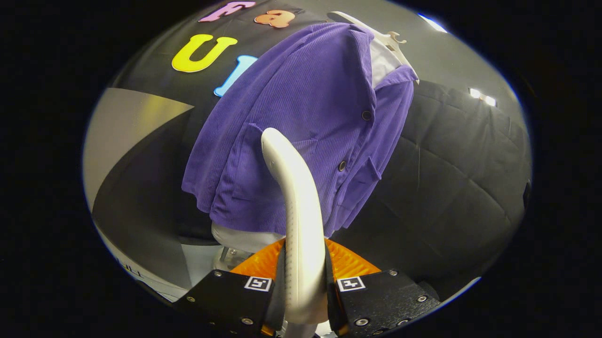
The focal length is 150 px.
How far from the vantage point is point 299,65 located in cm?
17.7

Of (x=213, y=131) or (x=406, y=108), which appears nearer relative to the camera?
(x=213, y=131)

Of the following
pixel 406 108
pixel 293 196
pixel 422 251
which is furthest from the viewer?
pixel 422 251

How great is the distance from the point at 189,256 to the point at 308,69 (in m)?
0.932

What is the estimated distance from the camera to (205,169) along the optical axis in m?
0.235

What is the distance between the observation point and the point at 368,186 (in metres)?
0.337

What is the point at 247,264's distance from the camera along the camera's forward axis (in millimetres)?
85

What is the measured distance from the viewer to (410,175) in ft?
2.031

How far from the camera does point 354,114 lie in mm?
251

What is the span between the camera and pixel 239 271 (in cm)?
7.5

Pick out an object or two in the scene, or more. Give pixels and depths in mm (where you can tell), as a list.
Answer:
- quilted black wall (451,164)
- purple corduroy jacket (305,117): 235 mm
- white hanger (385,40)
- white garment steamer (298,206): 119 mm
- grey panel (127,127)

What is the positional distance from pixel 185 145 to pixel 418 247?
123.5cm

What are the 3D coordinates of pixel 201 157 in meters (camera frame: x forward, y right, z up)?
(0.235, -0.189, 0.038)

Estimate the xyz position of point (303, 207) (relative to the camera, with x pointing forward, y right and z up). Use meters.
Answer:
(0.119, -0.002, -0.029)

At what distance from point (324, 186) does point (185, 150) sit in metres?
0.729

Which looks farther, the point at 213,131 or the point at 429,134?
the point at 429,134

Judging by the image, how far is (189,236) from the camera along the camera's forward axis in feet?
2.098

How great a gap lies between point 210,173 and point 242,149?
0.079 m
